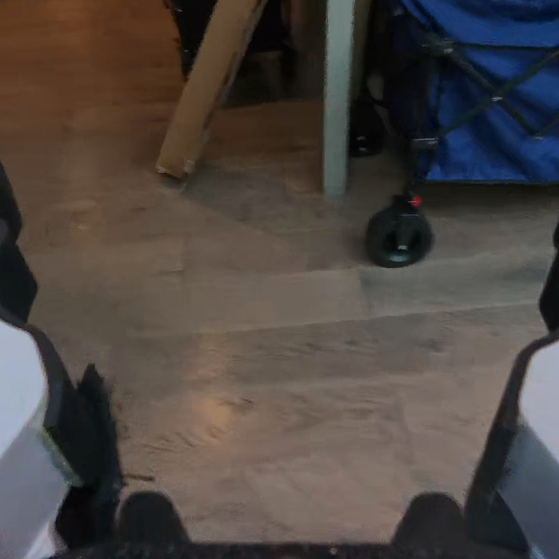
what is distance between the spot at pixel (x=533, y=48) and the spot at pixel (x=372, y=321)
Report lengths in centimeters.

roughly 70.3 cm

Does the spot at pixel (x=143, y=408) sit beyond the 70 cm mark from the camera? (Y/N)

Y

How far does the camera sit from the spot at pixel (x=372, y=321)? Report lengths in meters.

Approximately 1.350 m.

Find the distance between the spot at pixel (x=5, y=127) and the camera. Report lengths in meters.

Approximately 2.041 m.

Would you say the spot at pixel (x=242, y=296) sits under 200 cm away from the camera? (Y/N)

Y

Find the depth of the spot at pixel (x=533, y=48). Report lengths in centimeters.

I'd estimate 111.0 cm.

